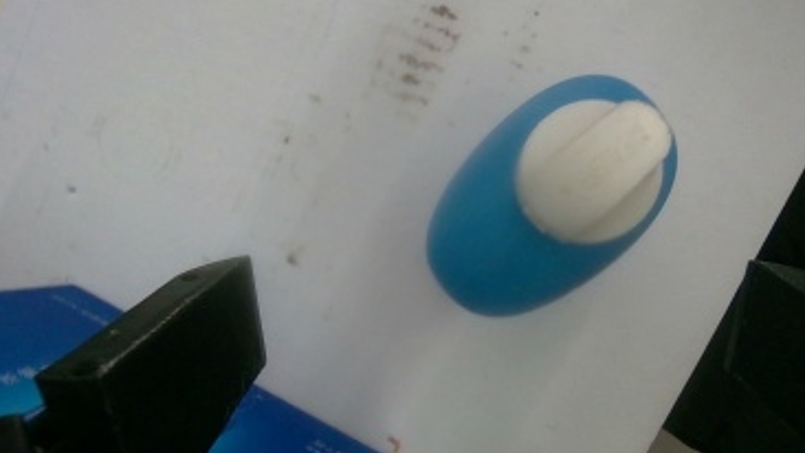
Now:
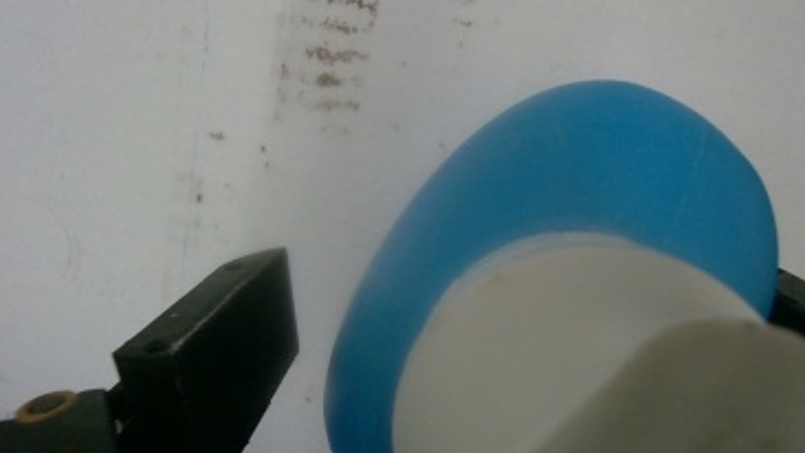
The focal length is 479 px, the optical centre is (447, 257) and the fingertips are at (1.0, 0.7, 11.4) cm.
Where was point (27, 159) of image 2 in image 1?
[160, 79]
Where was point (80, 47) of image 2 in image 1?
[231, 10]
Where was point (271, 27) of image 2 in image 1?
[378, 32]
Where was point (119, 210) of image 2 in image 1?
[220, 134]
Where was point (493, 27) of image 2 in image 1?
[536, 72]
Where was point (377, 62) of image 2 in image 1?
[449, 76]
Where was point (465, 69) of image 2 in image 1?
[510, 96]
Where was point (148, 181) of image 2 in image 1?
[250, 118]
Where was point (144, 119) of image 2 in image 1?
[262, 73]
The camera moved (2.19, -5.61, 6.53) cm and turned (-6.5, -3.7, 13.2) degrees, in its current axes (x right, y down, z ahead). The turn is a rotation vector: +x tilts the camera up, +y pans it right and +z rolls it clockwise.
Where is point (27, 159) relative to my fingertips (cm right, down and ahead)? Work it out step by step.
In image 1: (160, 79)
Lens distortion: small
Corrected for the turn = (160, 79) rotated by (6.5, 3.7, -13.2) degrees = (151, 92)
Parallax in x = 151 - 27 = 124 px
Pixels from centre = 151 - 447 = -296 px
Depth = (focal length * move right - pixels from centre * move ahead) / parallax = (479 * 2.19 - (-296) * 6.53) / 124 = (1049.01 - (-1932.88)) / 124 = 2981.89 / 124 = 24.0 cm
Right of the camera ~ -21.3 cm
Down from the camera ~ -5.0 cm
From the fingertips = (right, down, depth) - fingertips = (-21.3, -5.0, 24.0) - (1.0, 0.7, 11.4) = (-22.3, -5.7, 12.6) cm
Would the fingertips close on that exact spot? no
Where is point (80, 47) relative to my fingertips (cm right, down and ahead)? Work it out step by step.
In image 1: (231, 10)
Lens distortion: small
Corrected for the turn = (231, 10) rotated by (6.5, 3.7, -13.2) degrees = (197, 2)
Parallax in x = 197 - 80 = 117 px
Pixels from centre = 197 - 447 = -250 px
Depth = (focal length * move right - pixels from centre * move ahead) / parallax = (479 * 2.19 - (-250) * 6.53) / 117 = (1049.01 - (-1632.5)) / 117 = 2681.51 / 117 = 22.9 cm
Right of the camera ~ -17.7 cm
Down from the camera ~ -10.2 cm
From the fingertips = (right, down, depth) - fingertips = (-17.7, -10.2, 22.9) - (1.0, 0.7, 11.4) = (-18.7, -10.9, 11.5) cm
Would the fingertips close on that exact spot? no
